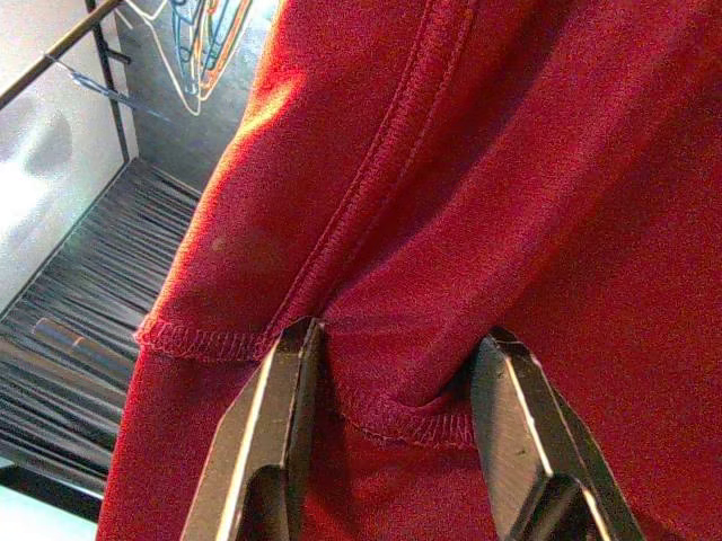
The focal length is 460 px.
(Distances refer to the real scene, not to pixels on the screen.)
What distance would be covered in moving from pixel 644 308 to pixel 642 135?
0.039 metres

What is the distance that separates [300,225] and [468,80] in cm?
4.3

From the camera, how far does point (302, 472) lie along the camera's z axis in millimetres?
79

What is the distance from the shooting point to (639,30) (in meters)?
0.083

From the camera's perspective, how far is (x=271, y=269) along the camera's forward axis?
0.306ft

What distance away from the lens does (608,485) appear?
6.4cm

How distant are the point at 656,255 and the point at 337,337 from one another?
73mm

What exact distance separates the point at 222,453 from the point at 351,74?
6.9cm

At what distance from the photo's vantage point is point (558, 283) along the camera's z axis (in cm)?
10.0

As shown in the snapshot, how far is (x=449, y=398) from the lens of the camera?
0.095m

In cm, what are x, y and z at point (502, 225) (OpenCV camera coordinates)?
(2.8, -0.8, 8.9)

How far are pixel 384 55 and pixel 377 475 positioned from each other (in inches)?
3.32

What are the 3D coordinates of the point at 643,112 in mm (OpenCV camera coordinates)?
(53, -29, 84)

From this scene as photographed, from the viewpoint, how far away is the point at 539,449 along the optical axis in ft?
0.221

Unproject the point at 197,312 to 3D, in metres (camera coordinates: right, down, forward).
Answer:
(-0.033, 0.010, 0.090)

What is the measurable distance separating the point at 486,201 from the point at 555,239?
0.050 ft

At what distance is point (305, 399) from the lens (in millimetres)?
84

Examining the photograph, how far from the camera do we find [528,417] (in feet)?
0.236
